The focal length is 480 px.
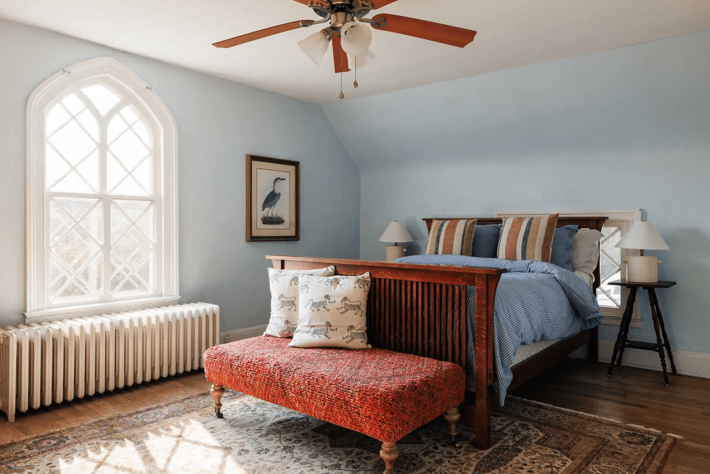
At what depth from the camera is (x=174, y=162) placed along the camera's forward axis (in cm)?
387

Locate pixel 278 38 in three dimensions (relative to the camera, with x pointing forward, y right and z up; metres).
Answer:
(3.25, -0.52, 1.34)

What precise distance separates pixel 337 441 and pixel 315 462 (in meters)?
0.24

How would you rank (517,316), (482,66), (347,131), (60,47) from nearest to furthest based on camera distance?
(517,316), (60,47), (482,66), (347,131)

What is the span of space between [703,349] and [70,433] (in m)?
4.28

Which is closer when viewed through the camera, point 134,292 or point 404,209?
point 134,292

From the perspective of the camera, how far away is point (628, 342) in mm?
3653

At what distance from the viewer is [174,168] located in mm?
3870

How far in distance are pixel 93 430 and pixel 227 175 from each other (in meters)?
2.28

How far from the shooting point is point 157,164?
3.85 metres

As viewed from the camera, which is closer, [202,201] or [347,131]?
[202,201]

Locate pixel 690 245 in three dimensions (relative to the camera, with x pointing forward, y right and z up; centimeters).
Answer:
(368, 257, -7)

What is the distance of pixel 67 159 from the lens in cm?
337

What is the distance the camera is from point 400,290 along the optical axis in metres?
2.76

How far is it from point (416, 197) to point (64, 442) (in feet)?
12.6

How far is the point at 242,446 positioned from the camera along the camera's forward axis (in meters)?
2.44

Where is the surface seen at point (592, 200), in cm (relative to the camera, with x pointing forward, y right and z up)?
(411, 203, 32)

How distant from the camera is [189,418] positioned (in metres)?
2.83

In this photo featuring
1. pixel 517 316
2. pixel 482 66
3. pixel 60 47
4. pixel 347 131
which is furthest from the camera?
pixel 347 131

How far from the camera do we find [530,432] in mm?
2593

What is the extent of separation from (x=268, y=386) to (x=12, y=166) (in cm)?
218

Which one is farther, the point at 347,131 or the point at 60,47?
the point at 347,131

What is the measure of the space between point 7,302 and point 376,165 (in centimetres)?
373
